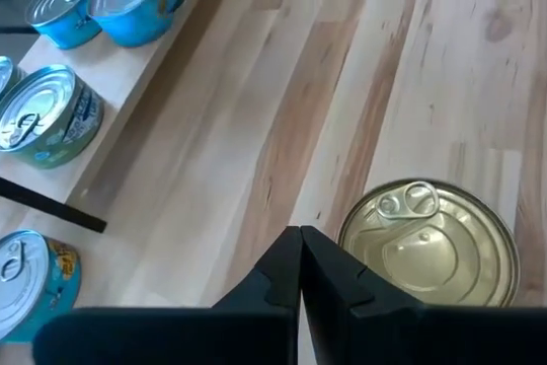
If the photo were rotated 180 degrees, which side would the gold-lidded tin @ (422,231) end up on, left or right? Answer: left
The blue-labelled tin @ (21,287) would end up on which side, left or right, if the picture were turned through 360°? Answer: left
